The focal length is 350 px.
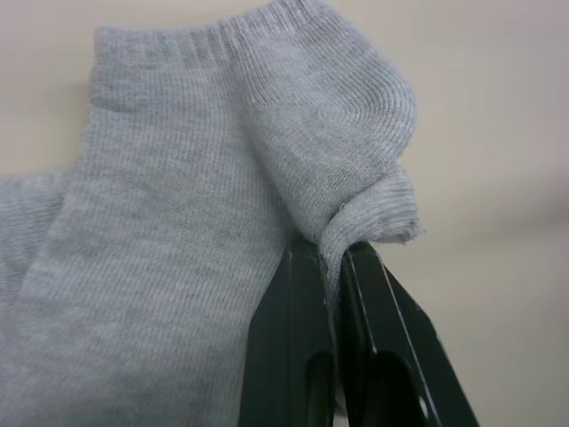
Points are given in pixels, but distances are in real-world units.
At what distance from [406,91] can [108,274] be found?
0.087 meters

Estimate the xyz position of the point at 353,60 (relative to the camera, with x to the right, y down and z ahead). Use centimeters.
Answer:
(2.0, -4.3, 9.8)

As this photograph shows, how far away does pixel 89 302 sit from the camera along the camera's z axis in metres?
0.078

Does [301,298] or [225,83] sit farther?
[225,83]

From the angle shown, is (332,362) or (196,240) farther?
(196,240)

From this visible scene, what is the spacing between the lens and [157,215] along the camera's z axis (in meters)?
0.087

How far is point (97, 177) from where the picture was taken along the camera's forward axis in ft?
0.276

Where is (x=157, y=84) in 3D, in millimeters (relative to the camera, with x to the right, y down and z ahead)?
(-34, -35, 94)

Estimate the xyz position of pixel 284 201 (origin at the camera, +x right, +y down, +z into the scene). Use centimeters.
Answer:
(0.0, -0.3, 8.8)

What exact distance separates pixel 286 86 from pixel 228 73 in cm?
1.7

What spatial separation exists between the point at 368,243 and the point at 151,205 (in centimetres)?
5.3

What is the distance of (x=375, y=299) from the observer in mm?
65

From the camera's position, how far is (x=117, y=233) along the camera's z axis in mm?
84

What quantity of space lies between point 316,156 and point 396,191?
2.1cm

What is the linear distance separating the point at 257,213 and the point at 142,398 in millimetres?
49

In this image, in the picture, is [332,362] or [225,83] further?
[225,83]

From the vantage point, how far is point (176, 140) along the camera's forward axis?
0.091 metres

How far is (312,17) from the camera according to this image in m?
0.103

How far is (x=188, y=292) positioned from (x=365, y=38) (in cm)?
8.4

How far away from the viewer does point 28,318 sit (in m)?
0.076

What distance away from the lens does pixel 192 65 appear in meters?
0.097
